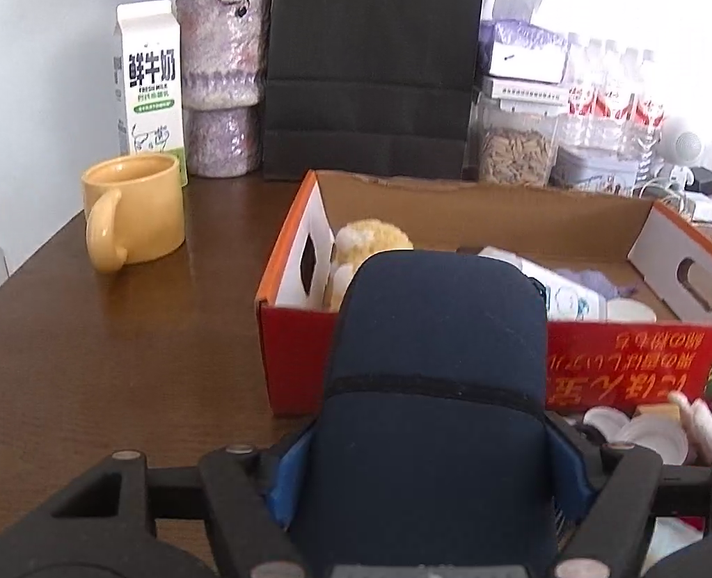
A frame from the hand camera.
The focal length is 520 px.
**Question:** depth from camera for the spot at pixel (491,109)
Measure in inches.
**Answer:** 24.1 in.

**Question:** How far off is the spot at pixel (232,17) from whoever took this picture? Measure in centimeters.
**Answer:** 55.3 cm.

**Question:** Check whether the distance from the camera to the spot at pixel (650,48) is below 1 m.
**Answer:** Yes.

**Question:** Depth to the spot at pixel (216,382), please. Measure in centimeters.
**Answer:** 30.7 cm.

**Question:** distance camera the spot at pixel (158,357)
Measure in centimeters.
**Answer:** 32.7 cm.

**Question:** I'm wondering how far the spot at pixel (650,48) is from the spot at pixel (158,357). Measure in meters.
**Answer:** 0.788 m.

